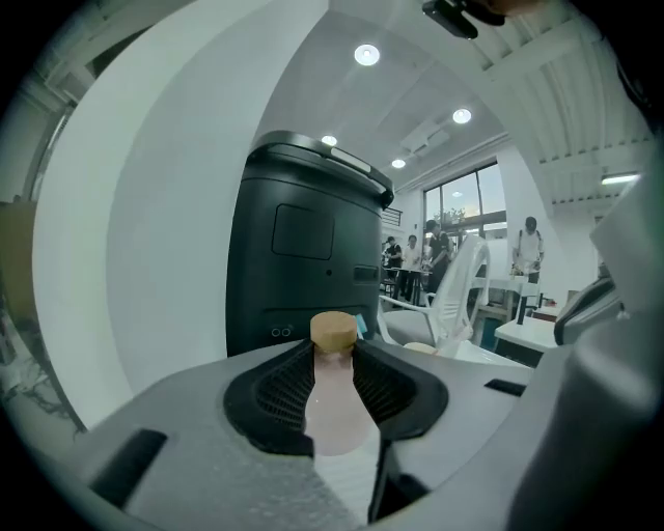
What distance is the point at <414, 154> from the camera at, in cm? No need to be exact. It's 447 centimeters away.
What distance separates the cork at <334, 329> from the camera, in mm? I'd estimate 101 millimeters.
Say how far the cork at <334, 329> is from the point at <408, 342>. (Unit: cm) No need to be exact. Around 72 centimeters, point to point.
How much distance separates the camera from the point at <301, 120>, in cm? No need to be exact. About 367 centimeters.
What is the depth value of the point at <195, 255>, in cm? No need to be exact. It's about 16 centimeters away.
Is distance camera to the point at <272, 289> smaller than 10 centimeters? No.
